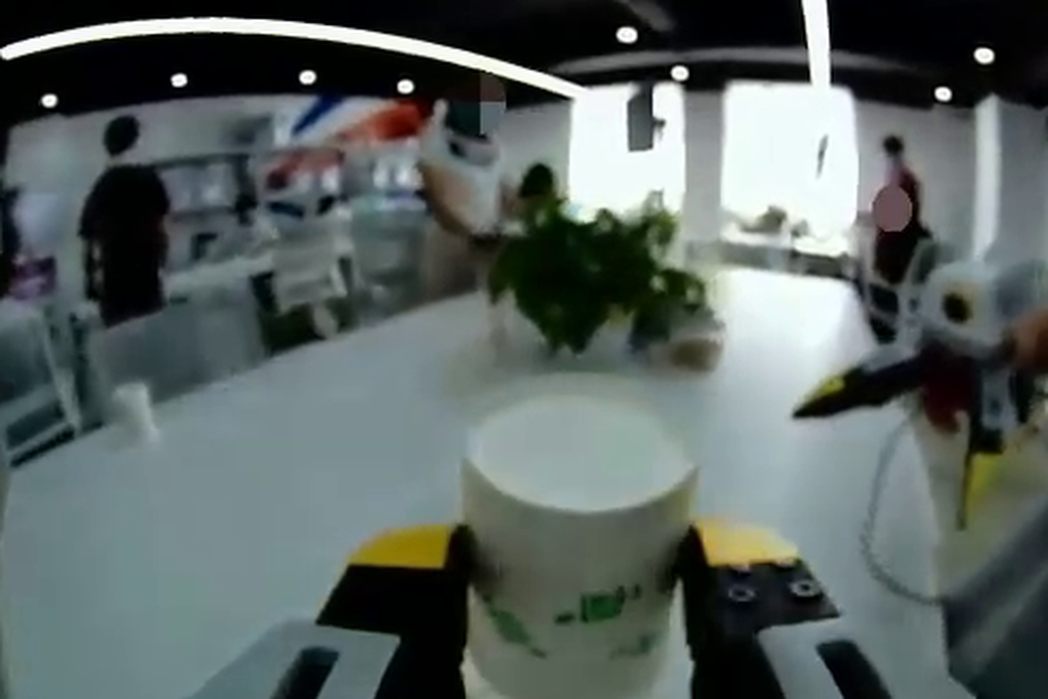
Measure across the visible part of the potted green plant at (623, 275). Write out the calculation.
True size ≈ 36.5 cm
Opposite edges: (490, 273), (698, 277)
Size in the image = sqrt((698 - 490)^2 + (277 - 273)^2) = 208 px
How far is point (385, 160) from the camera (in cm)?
495.6
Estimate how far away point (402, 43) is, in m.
3.237
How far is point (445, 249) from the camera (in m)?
1.501
